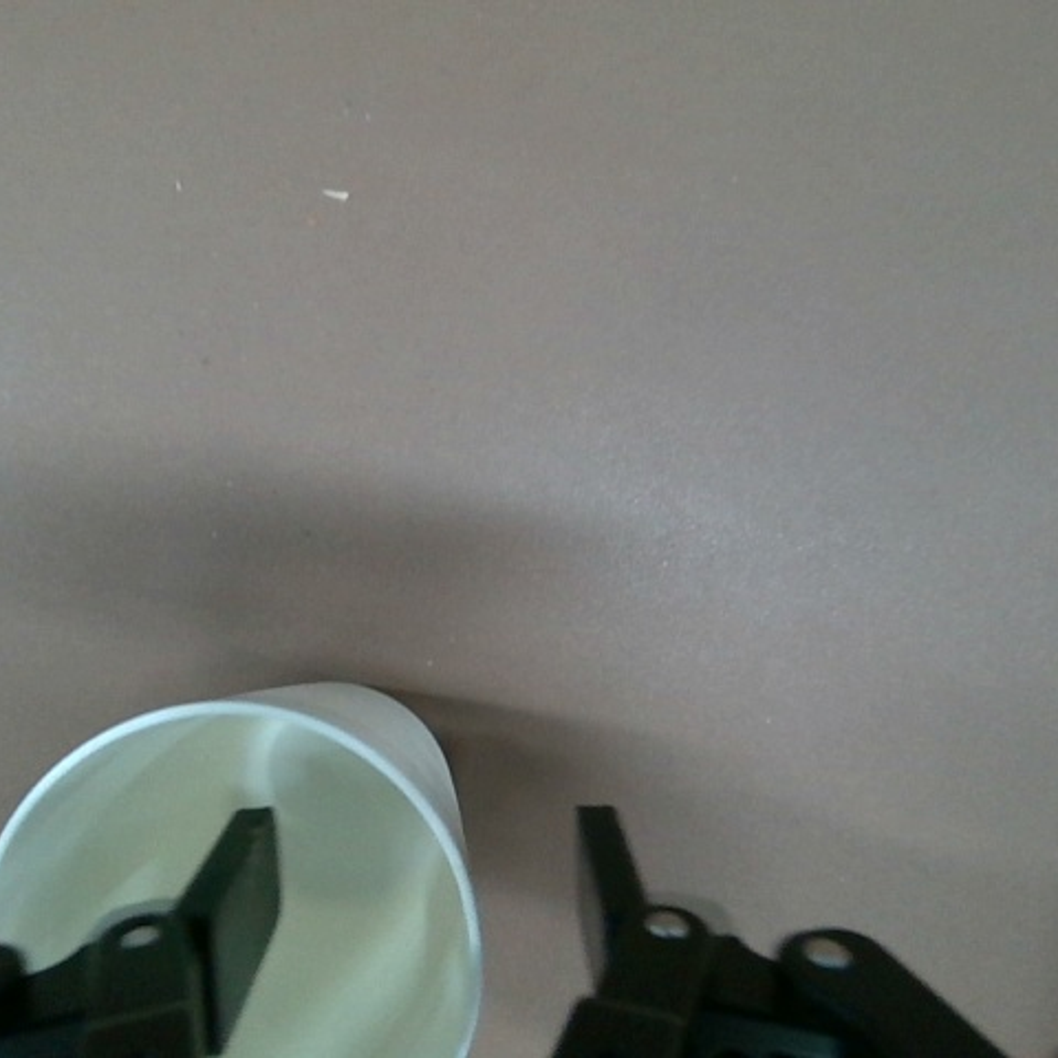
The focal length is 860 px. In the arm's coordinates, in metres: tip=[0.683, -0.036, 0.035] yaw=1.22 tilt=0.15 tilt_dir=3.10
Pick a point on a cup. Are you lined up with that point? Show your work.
Cup: at (371, 970)
Where the gripper would land: (441, 792)
Offset right in the picture ≈ -0.014 m
Offset up in the picture ≈ -0.034 m
Picture right, in the arm's axes = (cos(yaw), sin(yaw)) = (cos(1.22), sin(1.22)) = (0.344, 0.939)
Picture up, in the arm's axes = (-sin(yaw), cos(yaw)) = (-0.939, 0.344)
Move = offset right × picture right + offset up × picture up = -0.014 × (0.344, 0.939) + (-0.034) × (-0.939, 0.344) = (0.027, -0.025) m
New position = tip + move = (0.683, -0.036) + (0.027, -0.025) = (0.710, -0.061) m
Distance to move = √(0.027² + (-0.025)²) = 0.037 m
Lined up (within 0.02 m)? 0.037 ≥ 0.02, so no
